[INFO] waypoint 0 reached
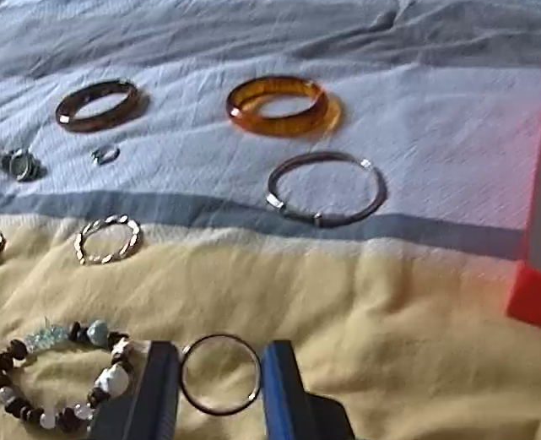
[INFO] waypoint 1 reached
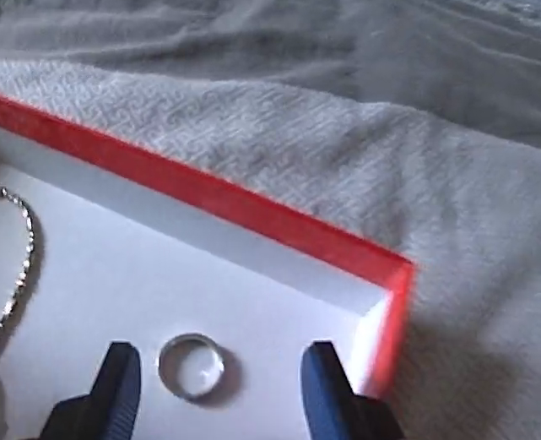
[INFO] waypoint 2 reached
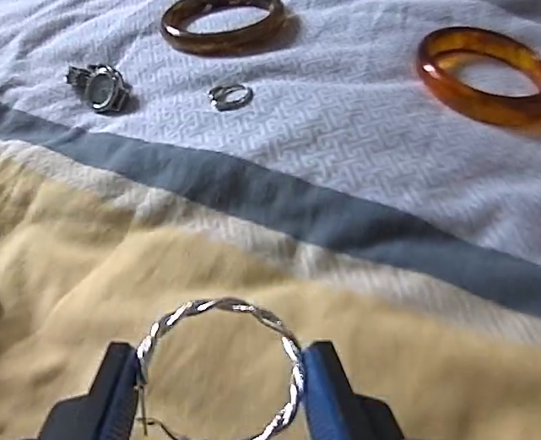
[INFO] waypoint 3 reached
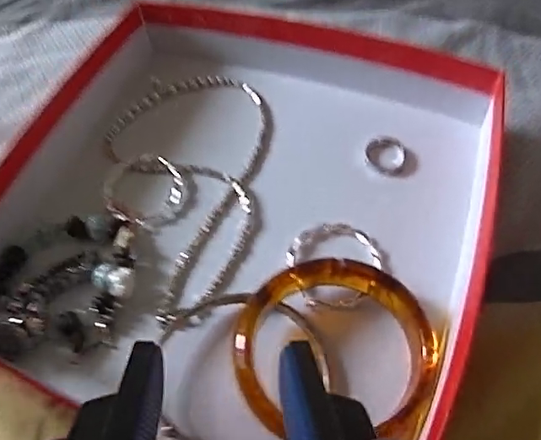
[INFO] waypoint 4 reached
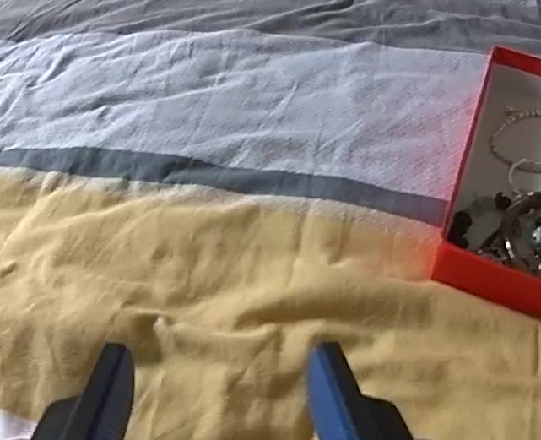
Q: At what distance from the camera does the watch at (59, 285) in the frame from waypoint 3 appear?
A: 21.3 cm.
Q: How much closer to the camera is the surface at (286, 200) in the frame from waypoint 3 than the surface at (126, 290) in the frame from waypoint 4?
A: 4.6 cm.
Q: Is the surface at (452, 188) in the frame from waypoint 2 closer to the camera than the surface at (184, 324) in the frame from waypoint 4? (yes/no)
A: Yes.
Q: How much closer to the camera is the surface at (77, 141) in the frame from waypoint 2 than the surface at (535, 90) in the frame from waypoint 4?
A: 13.6 cm.
